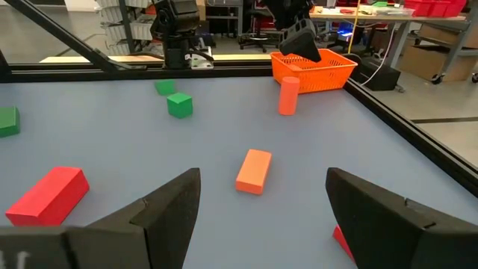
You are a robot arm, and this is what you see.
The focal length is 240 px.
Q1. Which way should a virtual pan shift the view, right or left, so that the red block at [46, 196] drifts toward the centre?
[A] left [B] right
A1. A

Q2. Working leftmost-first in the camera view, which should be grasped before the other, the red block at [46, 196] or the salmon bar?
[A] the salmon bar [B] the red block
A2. B

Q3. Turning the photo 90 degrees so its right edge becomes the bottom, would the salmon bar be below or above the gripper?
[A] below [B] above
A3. A

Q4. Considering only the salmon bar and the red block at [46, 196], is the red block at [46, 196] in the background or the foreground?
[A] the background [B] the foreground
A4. B

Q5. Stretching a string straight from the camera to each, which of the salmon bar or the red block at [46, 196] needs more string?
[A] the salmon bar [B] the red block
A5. A

